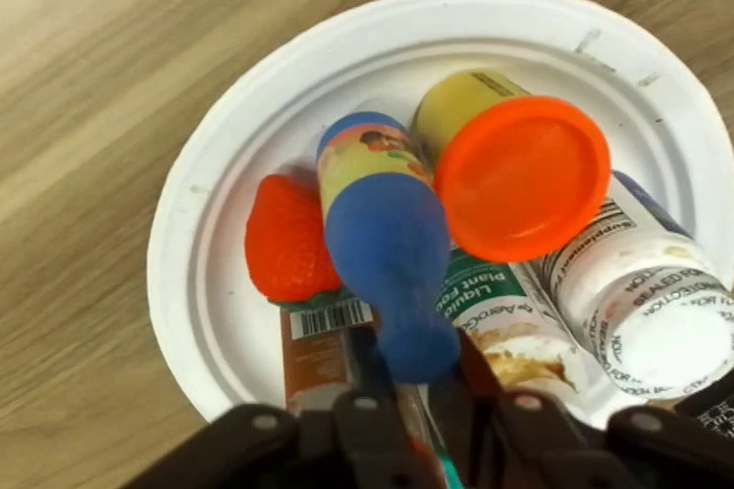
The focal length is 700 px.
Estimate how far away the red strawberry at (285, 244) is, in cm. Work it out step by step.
True size ~ 4.7 cm
Opposite edges: (269, 175), (300, 303)
Apparent size = sqrt((300 - 269)**2 + (303 - 175)**2) = 132 px
Depth = focal length * true size / apparent size = 700 * 4.7 / 132 = 24.9 cm
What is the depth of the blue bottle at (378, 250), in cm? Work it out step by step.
True size ~ 3.0 cm
Opposite edges: (332, 261), (448, 235)
Apparent size = sqrt((448 - 332)**2 + (261 - 235)**2) = 119 px
Depth = focal length * true size / apparent size = 700 * 3.0 / 119 = 17.6 cm
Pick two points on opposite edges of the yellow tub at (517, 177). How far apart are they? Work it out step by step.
True size ~ 6.3 cm
Opposite edges: (487, 69), (549, 250)
Apparent size = sqrt((549 - 487)**2 + (250 - 69)**2) = 191 px
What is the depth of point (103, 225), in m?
0.270
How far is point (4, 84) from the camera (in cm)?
24.1
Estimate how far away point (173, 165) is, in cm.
25.8
